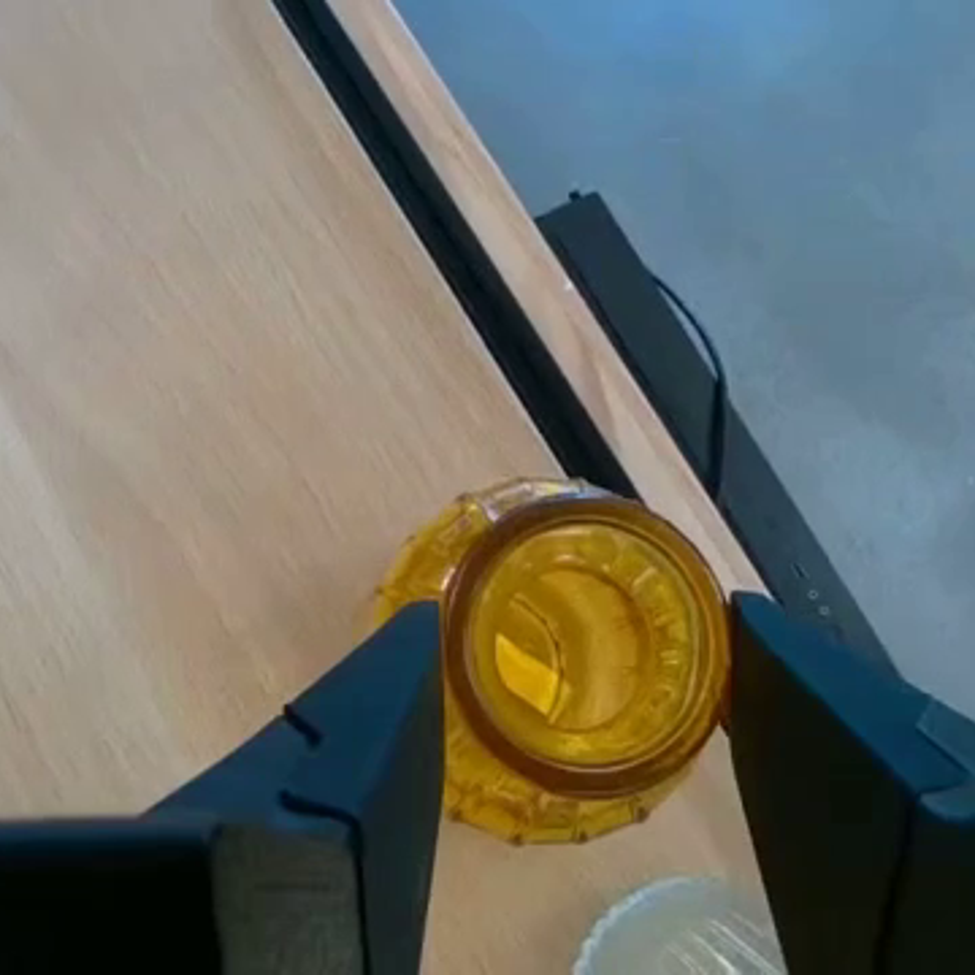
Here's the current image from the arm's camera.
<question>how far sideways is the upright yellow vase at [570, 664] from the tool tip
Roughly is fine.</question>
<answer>left 2 mm</answer>
